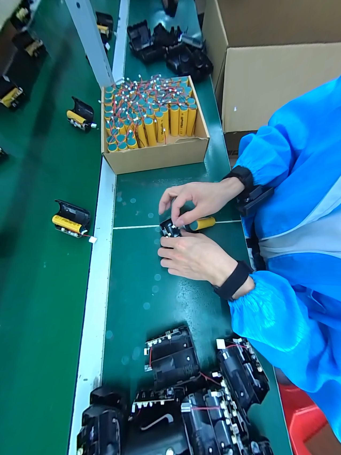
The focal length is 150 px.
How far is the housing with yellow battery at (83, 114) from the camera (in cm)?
44.2
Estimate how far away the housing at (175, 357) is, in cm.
25.6
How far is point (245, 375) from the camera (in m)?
0.23
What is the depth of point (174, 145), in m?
0.36
